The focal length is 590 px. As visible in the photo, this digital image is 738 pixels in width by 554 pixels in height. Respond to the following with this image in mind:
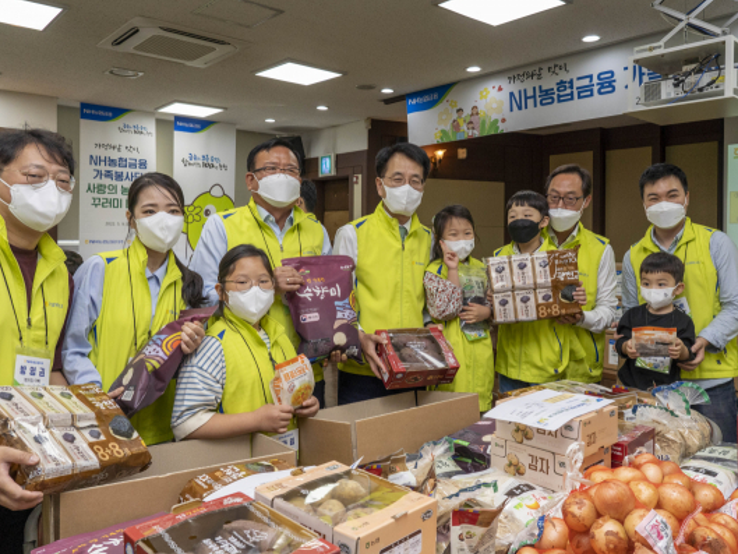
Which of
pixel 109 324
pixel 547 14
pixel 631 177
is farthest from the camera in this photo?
pixel 631 177

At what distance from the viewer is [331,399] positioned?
5288 millimetres

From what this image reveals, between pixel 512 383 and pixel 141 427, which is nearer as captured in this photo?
pixel 141 427

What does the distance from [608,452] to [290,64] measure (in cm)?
502

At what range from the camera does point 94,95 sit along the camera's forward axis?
7.10 meters

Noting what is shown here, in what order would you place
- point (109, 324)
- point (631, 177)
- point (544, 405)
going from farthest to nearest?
point (631, 177) > point (109, 324) > point (544, 405)

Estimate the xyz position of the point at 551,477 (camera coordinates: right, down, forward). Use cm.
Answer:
(47, 51, 149)

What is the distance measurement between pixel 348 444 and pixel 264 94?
19.3 ft

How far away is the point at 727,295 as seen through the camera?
7.66ft

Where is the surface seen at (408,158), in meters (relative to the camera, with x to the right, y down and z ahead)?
(0.17, -0.50, 2.50)

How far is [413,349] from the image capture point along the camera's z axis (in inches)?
86.1

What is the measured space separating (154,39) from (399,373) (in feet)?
13.6

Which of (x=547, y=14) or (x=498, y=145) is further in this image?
(x=498, y=145)

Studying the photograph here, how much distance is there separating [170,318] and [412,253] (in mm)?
1010

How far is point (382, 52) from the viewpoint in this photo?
5.29 metres

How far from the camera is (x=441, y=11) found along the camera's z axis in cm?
434

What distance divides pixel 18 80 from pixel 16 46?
52.7 inches

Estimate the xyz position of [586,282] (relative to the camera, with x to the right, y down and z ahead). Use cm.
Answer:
(96, 2, 257)

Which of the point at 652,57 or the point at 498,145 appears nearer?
the point at 652,57

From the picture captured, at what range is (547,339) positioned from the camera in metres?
2.52

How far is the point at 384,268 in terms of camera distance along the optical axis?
2.45 metres

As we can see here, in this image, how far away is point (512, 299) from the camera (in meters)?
2.40

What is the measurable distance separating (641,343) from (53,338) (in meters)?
1.99
